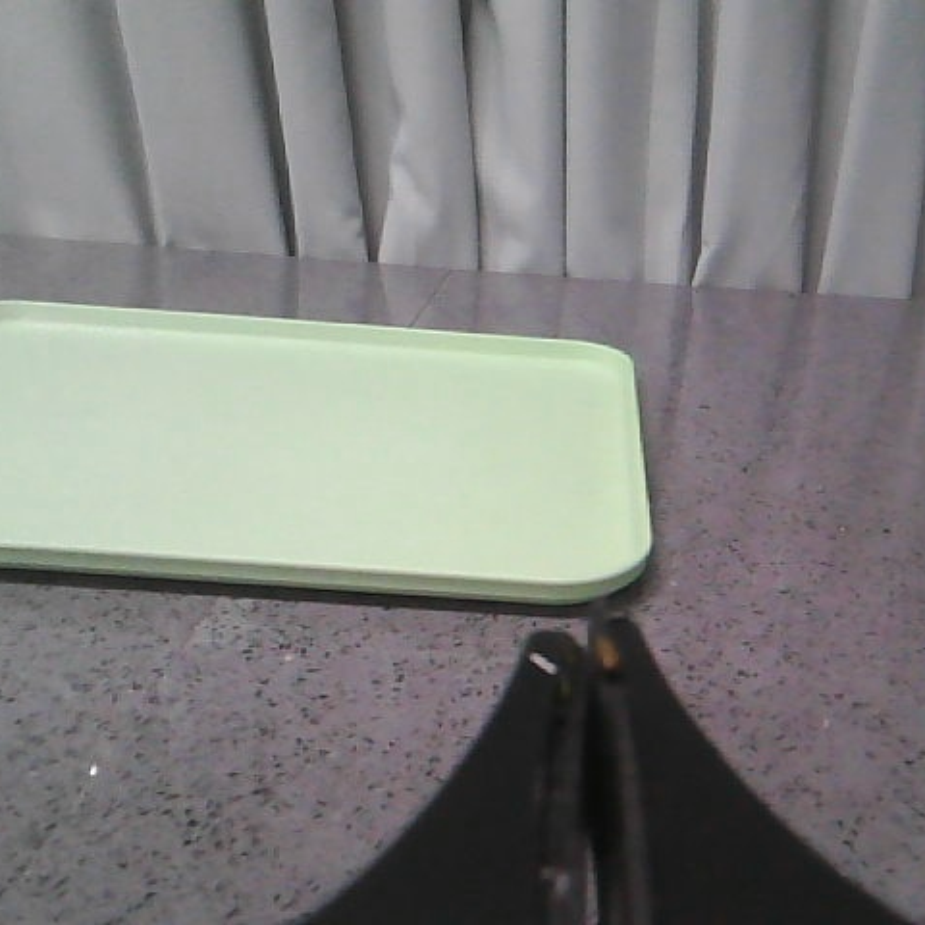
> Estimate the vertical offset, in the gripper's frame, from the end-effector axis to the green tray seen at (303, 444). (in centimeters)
7.4 centimeters down
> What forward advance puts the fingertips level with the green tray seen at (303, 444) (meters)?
approx. 0.283 meters
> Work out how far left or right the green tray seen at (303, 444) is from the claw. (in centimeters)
11.8 centimeters left
